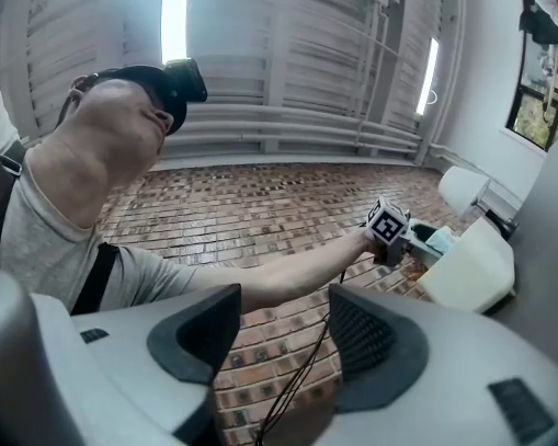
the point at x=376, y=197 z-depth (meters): 1.22
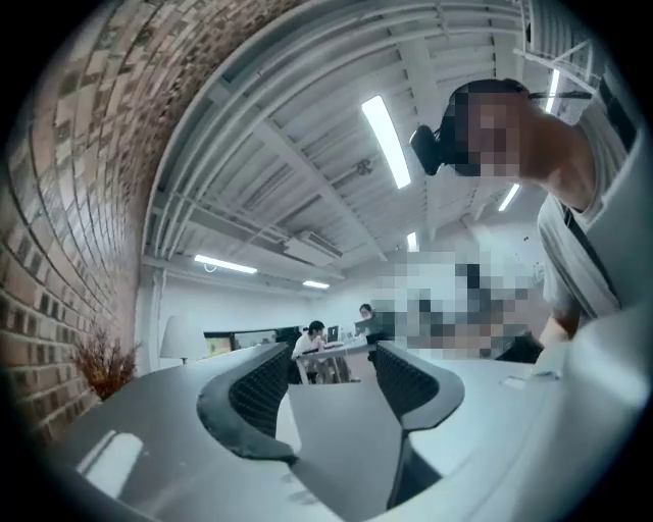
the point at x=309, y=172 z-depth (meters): 1.67
